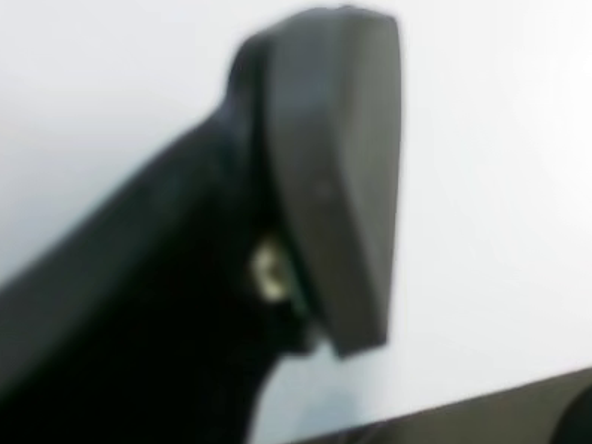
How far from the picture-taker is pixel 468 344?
0.20m

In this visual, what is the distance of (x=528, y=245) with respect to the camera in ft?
0.66

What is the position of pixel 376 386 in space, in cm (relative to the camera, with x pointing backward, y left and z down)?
(-20.8, -2.1, 4.0)

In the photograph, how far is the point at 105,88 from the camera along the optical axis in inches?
8.36

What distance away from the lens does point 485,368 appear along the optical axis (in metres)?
0.20

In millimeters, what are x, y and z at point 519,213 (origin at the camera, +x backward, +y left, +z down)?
(-200, -55, -1)

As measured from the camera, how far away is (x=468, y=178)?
0.20 metres

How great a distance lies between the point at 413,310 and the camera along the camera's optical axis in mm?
205

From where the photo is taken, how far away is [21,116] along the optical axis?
0.22 metres

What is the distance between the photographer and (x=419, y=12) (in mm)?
201

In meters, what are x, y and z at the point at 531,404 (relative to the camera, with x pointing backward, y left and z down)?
(-0.904, -0.260, 0.206)

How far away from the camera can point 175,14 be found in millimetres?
209

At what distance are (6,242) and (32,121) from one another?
2.8cm
